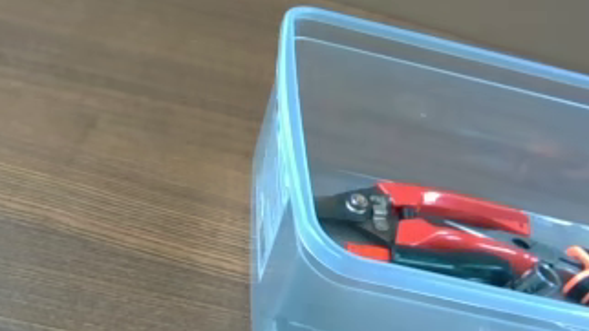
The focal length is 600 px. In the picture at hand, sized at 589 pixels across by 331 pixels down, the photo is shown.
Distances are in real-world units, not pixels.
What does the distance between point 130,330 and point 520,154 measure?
26.8 cm

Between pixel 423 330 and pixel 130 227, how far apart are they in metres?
0.158

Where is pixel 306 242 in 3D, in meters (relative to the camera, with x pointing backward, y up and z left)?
(-0.199, -0.025, -0.003)

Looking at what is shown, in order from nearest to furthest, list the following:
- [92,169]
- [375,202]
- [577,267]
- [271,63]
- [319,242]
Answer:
[319,242] < [92,169] < [375,202] < [577,267] < [271,63]

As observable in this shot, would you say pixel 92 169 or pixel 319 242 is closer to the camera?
pixel 319 242

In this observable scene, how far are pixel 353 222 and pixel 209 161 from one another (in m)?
0.094

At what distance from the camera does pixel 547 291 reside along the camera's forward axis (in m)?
0.372

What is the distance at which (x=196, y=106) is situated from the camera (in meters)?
0.406

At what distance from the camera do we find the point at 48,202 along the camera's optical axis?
29.8cm

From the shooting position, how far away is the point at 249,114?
0.420m

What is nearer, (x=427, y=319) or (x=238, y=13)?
(x=427, y=319)

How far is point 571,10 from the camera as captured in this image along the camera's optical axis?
63.2cm

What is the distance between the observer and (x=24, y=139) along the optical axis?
327mm

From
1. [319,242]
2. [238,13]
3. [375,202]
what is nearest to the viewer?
[319,242]

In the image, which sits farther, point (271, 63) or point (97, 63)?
point (271, 63)

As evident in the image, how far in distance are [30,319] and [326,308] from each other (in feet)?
0.432

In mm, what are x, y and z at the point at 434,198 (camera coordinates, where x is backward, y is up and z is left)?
(-385, -21, -84)

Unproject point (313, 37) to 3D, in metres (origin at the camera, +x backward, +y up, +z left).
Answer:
(-0.332, 0.069, -0.009)

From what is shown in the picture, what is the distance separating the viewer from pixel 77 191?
311 mm

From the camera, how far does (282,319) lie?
8.92 inches

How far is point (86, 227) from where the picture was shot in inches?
11.54

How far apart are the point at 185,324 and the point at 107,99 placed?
0.178 meters

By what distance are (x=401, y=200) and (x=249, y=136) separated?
106 mm
